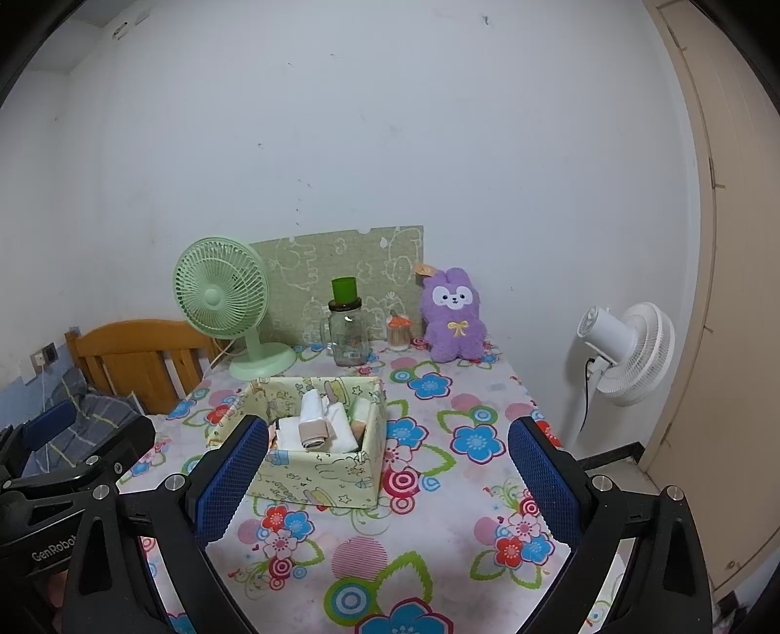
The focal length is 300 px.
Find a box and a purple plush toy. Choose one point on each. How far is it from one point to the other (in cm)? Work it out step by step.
Box: pixel (321, 478), depth ≈ 28.8 cm
Purple plush toy: pixel (456, 333), depth ≈ 61.9 cm
Gap across the image ≈ 26.5 cm
Depth gap = 61.9 - 28.8 = 33.1 cm
Straight-line distance = √(gap across the image² + depth gap²) = √(26.5² + 33.1²) = 42.4 cm
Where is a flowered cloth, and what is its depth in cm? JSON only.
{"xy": [456, 549], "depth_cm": 24.8}
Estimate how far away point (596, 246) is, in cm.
67.4
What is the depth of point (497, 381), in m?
0.546
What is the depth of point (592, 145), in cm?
56.4
